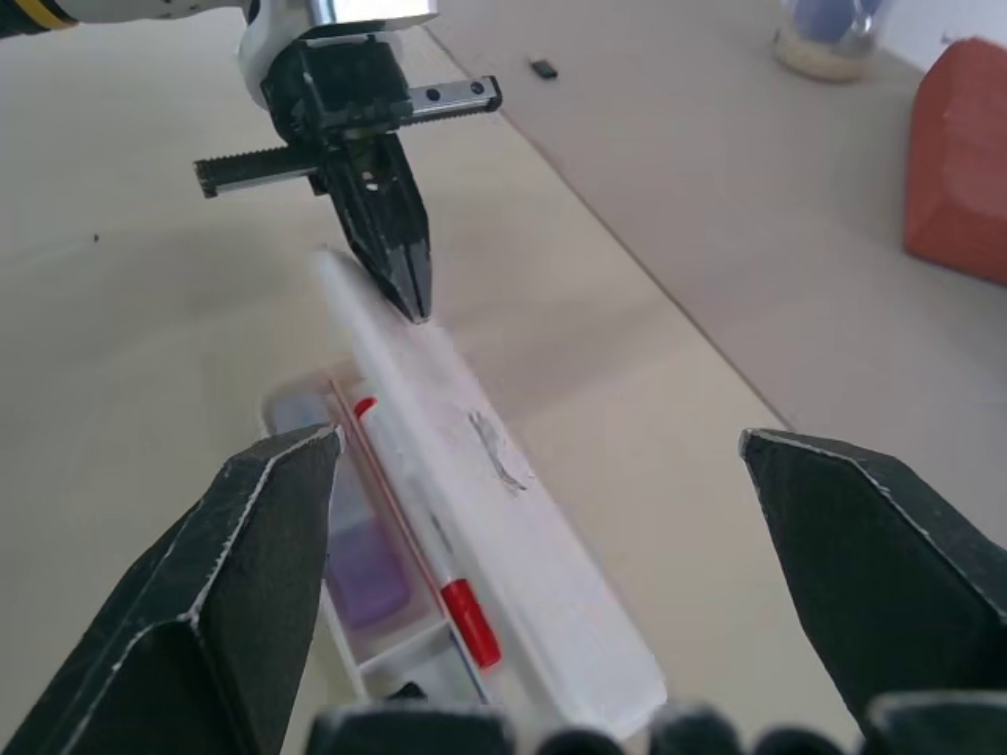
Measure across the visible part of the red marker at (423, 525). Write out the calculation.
True size ≈ 12.2 cm
Opposite edges: (361, 401), (493, 664)
Size in the image = √((493 − 361)² + (664 − 401)²) = 294 px
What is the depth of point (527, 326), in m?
0.332
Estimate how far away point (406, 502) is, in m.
0.253
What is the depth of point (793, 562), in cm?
8.7
